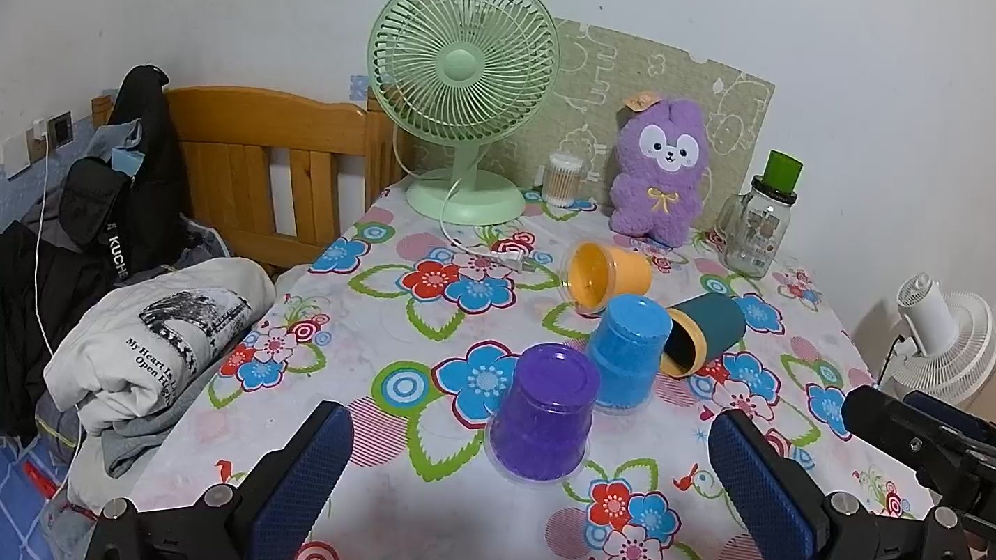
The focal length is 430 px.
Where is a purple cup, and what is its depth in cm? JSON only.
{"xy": [544, 418], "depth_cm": 24.2}
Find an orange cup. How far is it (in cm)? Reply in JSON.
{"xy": [605, 275], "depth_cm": 43.1}
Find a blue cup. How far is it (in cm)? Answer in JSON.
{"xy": [626, 354], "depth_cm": 30.8}
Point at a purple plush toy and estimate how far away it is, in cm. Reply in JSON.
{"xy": [657, 168], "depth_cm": 57.3}
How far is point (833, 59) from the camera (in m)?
0.51
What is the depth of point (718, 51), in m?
0.55
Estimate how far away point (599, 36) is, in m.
0.57
